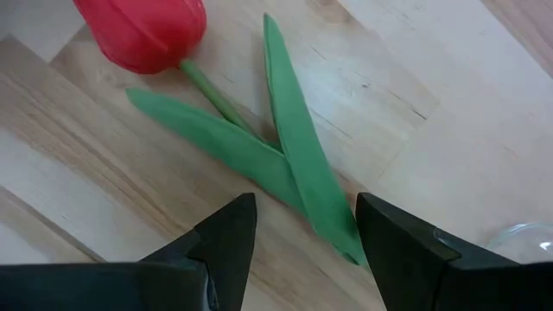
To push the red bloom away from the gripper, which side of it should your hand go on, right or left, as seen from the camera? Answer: right
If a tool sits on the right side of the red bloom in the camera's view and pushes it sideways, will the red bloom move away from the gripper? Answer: yes
